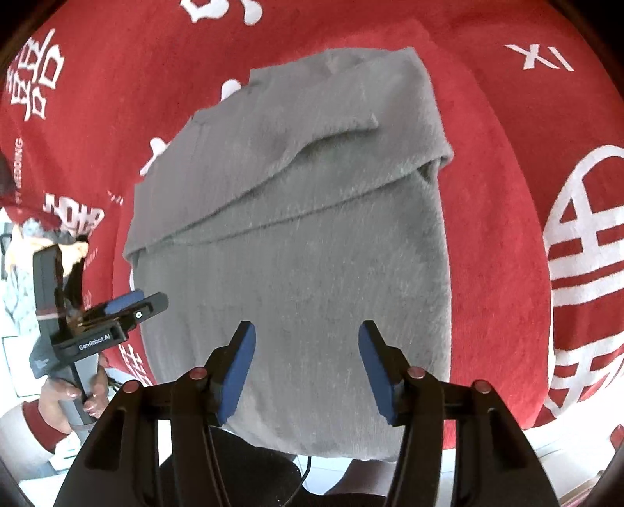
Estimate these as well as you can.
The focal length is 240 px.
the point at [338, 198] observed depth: 0.18 metres.
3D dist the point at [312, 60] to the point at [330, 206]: 0.20 metres.
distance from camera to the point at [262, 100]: 0.23 metres.
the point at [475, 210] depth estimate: 0.14 metres.
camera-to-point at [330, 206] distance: 0.18 metres.
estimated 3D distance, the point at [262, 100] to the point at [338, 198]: 0.17 metres.
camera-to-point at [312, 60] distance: 0.20 metres.
